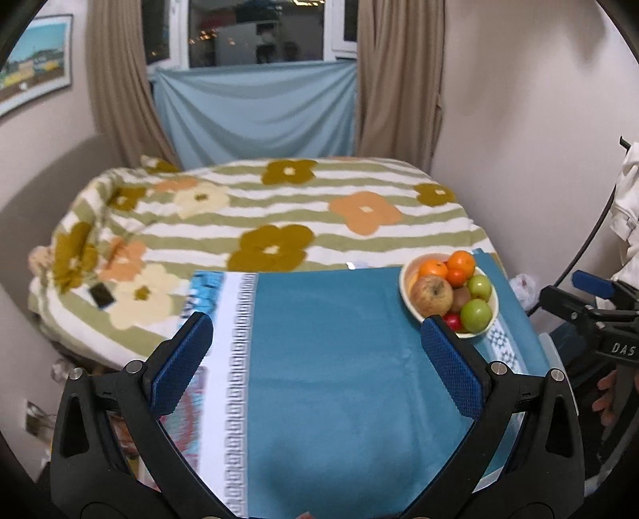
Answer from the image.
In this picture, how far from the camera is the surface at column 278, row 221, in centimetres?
89.0 centimetres.
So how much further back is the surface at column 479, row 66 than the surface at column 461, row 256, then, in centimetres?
39.0 centimetres.
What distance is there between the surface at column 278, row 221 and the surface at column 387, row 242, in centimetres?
39.5 centimetres.
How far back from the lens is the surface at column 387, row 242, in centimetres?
82.6 centimetres.
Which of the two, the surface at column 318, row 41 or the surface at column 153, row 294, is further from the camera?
The surface at column 318, row 41.
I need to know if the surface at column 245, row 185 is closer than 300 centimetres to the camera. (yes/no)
Yes.
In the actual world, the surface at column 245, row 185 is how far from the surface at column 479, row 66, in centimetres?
134.1 centimetres.
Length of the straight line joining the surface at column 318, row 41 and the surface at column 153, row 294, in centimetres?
157.1 centimetres.
